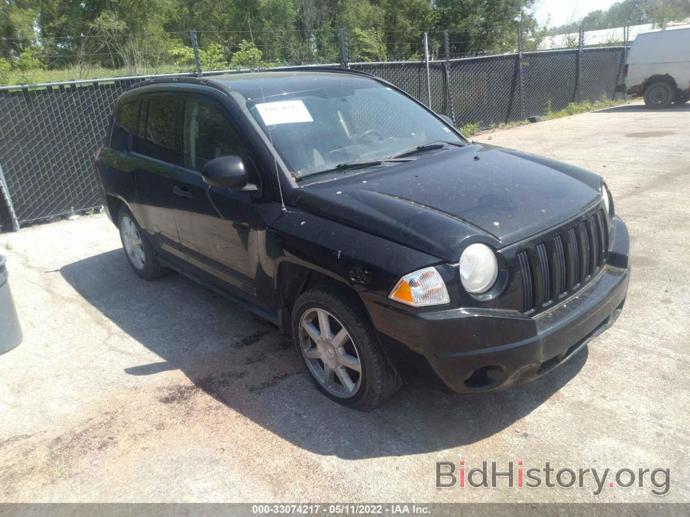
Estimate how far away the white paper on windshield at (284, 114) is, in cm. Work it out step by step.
Endpoints: (259, 114), (308, 110)
Physical span ≈ 32.3 cm
Span in the image = √((308 - 259)² + (114 - 110)²) = 49 px
Focal length ≈ 570 px
Depth = focal length · physical span / span in the image = 570 · 32.3 / 49 = 375.7 cm
